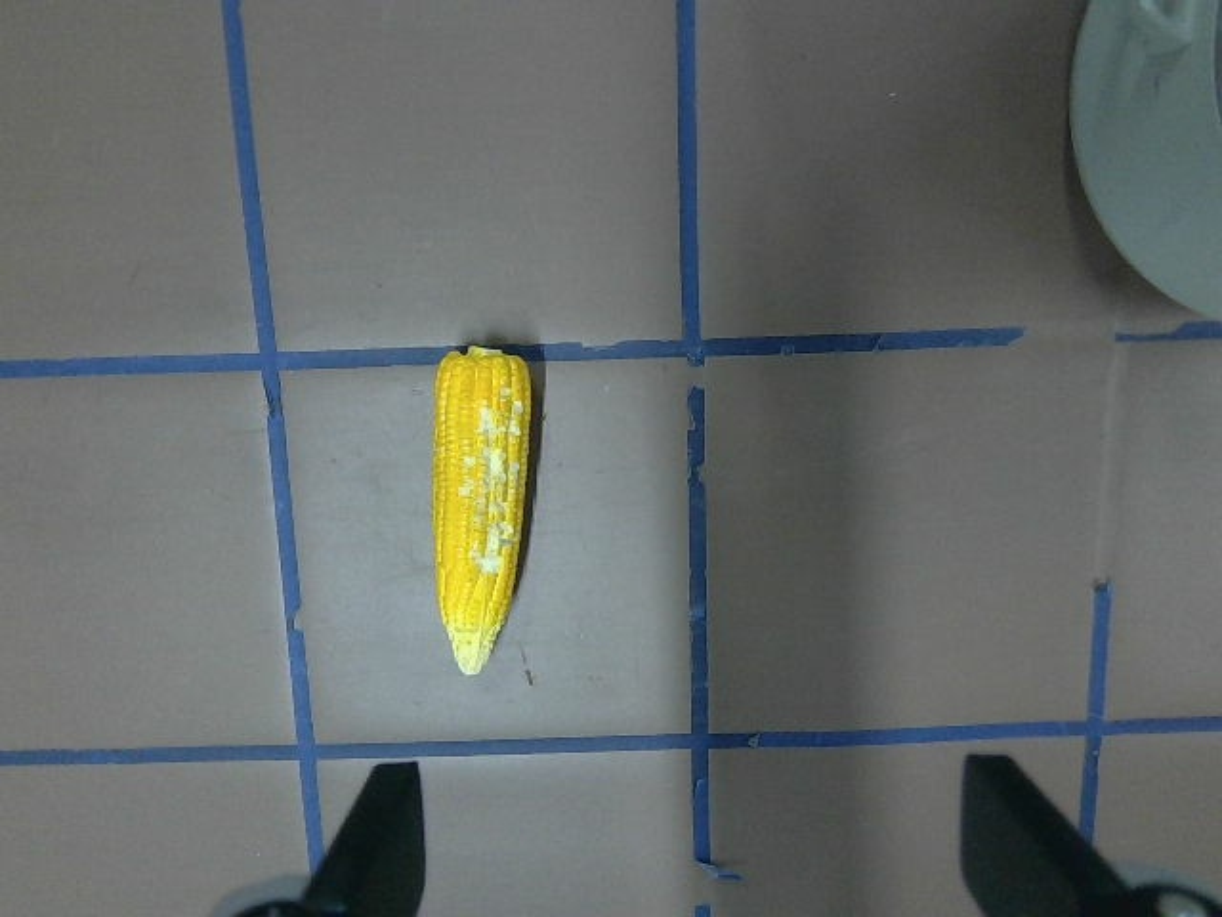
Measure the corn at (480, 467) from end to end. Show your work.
Actual size ≈ 17.9 cm
Opposite edges: (474, 673), (484, 349)
Size in the image = √((484 - 474)² + (673 - 349)²) = 324 px
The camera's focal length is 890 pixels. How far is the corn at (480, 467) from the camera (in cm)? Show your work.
Distance from the camera = focal length × actual size / size in the image = 890 × 17.9 / 324 = 49.2 cm
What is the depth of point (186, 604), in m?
0.523
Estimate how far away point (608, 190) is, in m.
0.475
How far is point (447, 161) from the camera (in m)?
0.471
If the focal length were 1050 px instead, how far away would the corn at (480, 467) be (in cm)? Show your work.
Distance from the camera = focal length × actual size / size in the image = 1050 × 17.9 / 324 = 58.0 cm
